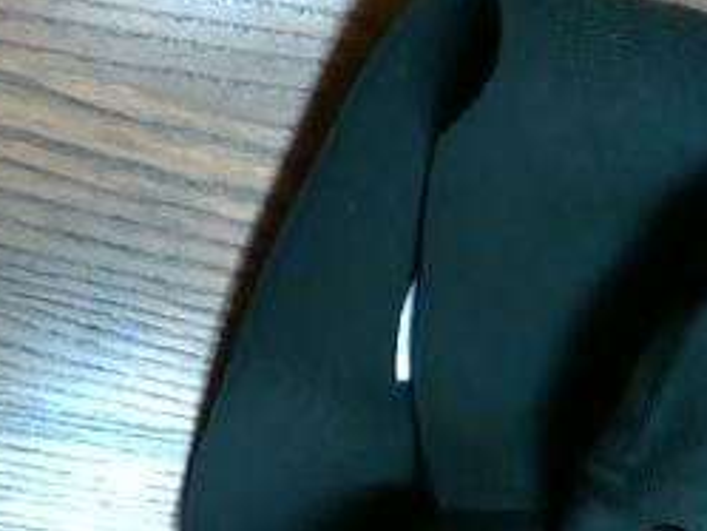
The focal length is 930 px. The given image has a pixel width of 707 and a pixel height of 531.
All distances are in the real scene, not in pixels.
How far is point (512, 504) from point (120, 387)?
0.296ft

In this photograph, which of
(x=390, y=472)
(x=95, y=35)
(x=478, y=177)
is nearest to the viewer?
(x=95, y=35)

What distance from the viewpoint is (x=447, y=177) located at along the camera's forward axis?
0.185 m

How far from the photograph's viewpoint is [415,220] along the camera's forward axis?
187mm

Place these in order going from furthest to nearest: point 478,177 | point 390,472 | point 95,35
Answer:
point 390,472, point 478,177, point 95,35

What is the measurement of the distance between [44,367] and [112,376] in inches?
0.59

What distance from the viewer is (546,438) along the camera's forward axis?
21.1cm

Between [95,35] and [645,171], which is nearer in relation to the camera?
[95,35]

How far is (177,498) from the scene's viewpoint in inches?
8.42

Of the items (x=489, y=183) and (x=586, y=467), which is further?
(x=586, y=467)

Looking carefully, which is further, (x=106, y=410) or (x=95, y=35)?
(x=106, y=410)

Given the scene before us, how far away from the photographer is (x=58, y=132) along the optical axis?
171mm

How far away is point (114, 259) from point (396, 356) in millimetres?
62

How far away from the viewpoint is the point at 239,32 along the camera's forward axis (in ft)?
0.571

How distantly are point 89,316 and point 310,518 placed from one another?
0.219 feet

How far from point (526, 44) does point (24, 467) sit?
13.7 centimetres

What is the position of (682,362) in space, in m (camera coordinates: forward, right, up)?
(0.204, 0.066, -0.020)

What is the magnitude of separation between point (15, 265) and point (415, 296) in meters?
0.082

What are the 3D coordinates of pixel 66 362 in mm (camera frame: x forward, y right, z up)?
(192, -62, -21)

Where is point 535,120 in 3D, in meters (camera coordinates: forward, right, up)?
(0.181, 0.033, 0.027)

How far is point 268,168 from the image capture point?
187 millimetres

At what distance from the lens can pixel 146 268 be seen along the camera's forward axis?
18.8 cm

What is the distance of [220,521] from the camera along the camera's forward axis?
207 millimetres
